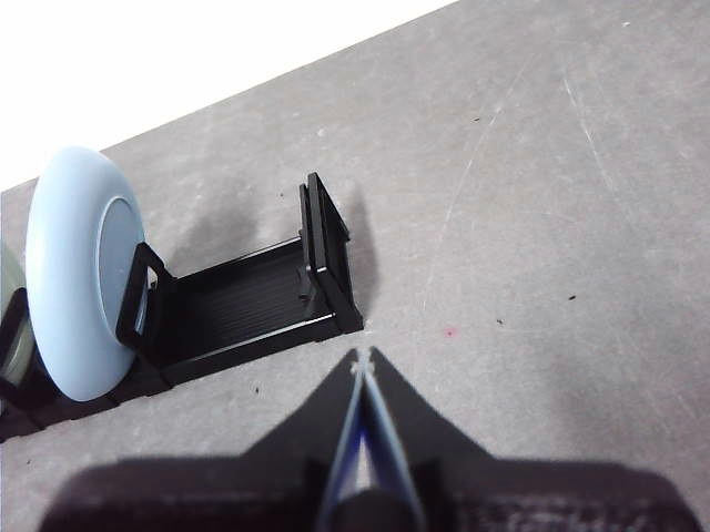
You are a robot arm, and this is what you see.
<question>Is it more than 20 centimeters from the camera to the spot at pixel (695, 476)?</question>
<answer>yes</answer>
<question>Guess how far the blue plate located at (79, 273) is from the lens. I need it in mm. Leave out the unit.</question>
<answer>327</answer>
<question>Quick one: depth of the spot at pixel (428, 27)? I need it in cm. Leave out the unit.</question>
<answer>69.9</answer>
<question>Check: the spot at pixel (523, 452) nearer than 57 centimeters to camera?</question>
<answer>yes</answer>
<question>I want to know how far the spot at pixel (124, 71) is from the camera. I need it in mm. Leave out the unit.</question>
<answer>725</answer>
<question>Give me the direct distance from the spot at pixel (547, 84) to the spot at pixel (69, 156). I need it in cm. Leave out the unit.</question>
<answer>44.6</answer>
